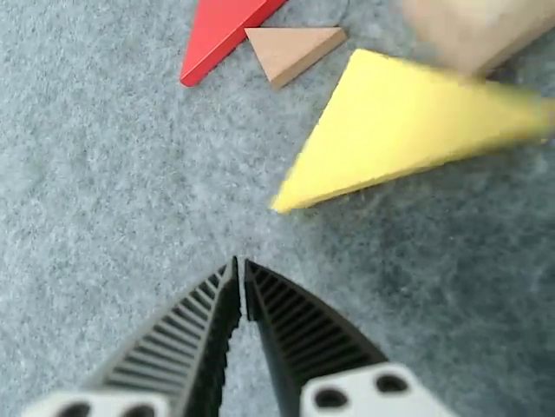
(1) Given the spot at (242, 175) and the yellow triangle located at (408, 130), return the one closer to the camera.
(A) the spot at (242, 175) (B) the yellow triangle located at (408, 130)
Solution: (B) the yellow triangle located at (408, 130)
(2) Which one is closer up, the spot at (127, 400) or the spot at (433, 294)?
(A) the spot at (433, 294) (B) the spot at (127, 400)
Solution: (B) the spot at (127, 400)
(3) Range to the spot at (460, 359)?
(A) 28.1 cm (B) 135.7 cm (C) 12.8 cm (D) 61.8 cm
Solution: (C) 12.8 cm
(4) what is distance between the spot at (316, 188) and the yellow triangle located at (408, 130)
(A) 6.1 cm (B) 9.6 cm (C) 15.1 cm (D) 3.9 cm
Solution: (D) 3.9 cm
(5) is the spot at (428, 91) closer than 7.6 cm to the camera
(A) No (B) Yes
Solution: (A) No
